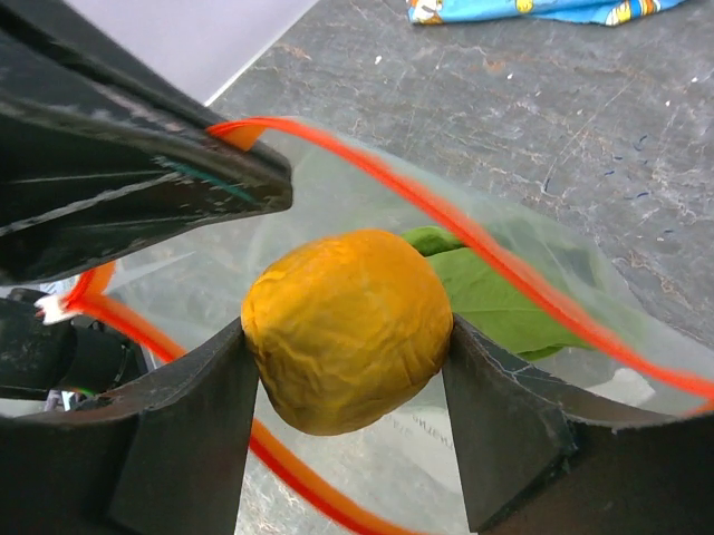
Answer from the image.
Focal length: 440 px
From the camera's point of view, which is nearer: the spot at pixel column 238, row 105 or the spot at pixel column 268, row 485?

spot at pixel column 268, row 485

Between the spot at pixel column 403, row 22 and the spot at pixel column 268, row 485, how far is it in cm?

46.4

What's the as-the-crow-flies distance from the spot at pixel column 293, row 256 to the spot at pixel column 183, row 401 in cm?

5.6

